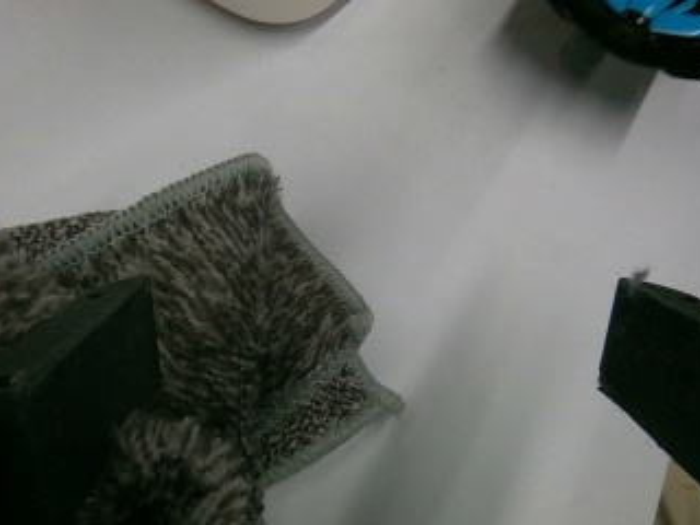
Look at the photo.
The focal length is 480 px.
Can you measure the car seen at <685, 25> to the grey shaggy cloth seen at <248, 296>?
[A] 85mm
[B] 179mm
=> B
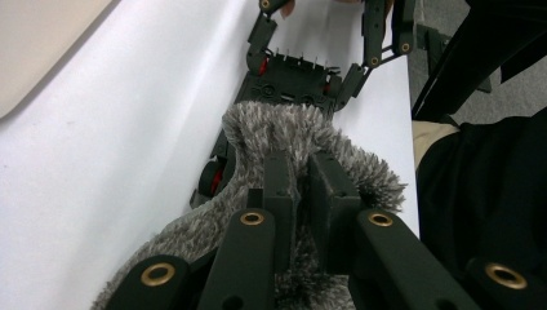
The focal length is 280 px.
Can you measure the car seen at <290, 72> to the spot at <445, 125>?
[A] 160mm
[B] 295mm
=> B
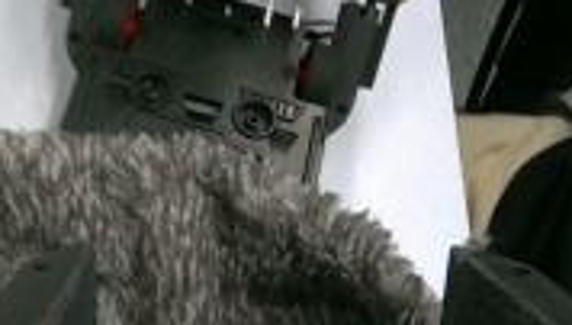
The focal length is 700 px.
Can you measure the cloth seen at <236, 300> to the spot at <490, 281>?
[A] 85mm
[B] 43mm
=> A
